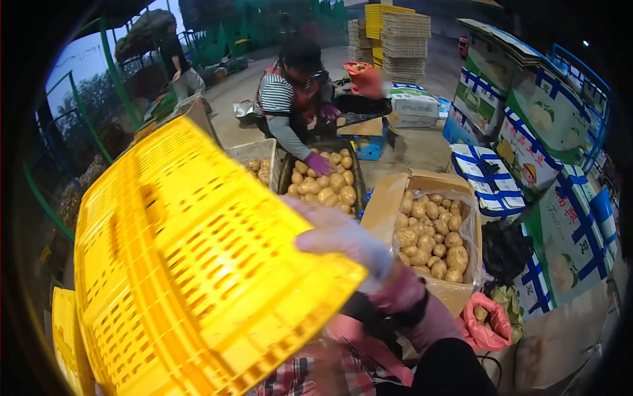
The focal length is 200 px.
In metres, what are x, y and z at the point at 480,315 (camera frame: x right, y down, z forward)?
(0.675, 0.445, 0.604)

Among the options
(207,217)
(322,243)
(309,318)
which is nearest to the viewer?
(309,318)

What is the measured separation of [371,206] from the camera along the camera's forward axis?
2.527 ft

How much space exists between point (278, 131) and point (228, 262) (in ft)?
3.065

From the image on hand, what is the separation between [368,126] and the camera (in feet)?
3.719

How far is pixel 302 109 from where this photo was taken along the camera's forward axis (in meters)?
1.089

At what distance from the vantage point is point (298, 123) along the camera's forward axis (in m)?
1.088

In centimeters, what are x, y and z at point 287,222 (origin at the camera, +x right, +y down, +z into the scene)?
(-4.5, 1.1, 23.2)

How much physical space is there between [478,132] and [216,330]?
1708mm

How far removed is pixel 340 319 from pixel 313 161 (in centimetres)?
82.0

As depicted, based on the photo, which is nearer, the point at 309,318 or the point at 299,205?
the point at 309,318

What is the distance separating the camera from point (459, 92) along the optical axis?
108.0cm

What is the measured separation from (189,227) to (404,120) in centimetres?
175.1

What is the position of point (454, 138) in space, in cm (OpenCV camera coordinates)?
(109.3, -63.3, 138.2)

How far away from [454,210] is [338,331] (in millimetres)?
701

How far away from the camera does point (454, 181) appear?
2.419ft

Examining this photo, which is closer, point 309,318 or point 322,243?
point 309,318

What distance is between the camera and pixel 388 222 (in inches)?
26.02

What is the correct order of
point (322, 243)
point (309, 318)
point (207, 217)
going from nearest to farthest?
point (309, 318)
point (322, 243)
point (207, 217)

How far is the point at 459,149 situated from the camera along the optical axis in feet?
2.850

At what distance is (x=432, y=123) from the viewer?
1530 mm

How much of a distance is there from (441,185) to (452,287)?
0.447m
